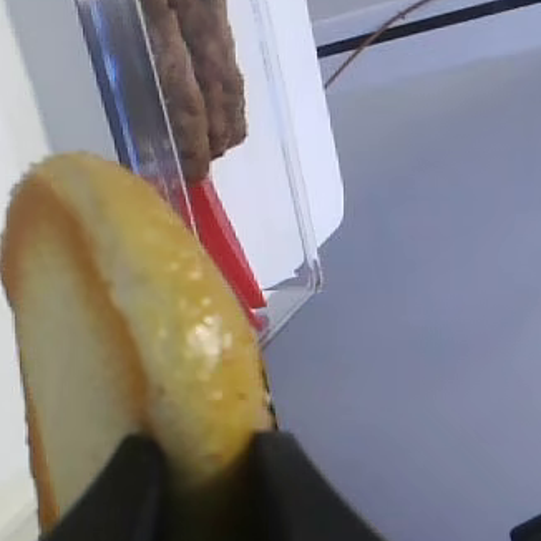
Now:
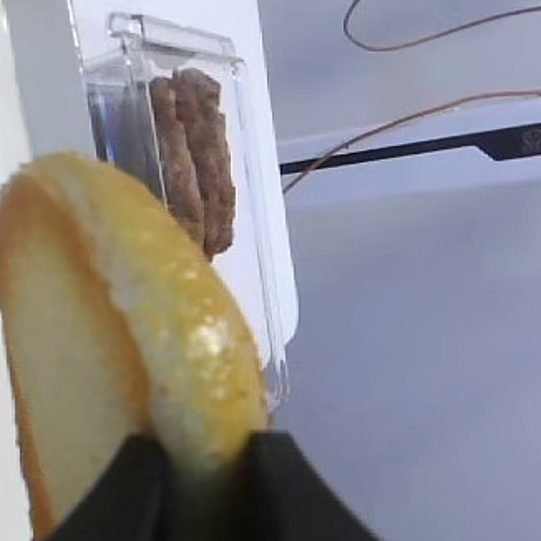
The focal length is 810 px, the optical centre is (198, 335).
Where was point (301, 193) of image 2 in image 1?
[352, 72]
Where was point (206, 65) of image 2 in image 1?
out of view
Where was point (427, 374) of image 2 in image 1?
[502, 254]
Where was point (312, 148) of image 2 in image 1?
[365, 22]
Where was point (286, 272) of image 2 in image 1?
[327, 160]
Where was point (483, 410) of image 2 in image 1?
out of view
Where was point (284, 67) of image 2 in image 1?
out of view
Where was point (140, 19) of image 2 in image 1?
out of view
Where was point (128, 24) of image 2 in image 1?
out of view
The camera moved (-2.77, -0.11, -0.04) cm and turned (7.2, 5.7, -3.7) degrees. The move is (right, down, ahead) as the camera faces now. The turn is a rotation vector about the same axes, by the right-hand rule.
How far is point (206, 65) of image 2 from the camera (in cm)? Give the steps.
In image 1: out of view, so can't triangulate
Estimated depth: about 38.7 cm
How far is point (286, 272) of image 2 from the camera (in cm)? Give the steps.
In image 1: (327, 160)
Lens distortion: small
Without the rotation = (327, 160) rotated by (-7.2, -5.7, 3.7) degrees = (251, 271)
Disparity in x = 251 - 286 = -35 px
Pixels from centre = 251 - 198 = 53 px
Depth = (focal length * move right - pixels from centre * move ahead) / disparity = (810 * (-2.77) - 53 * (-0.04)) / (-35) = (-2243.7 - (-2.12)) / (-35) = -2241.58 / (-35) = 64.0 cm
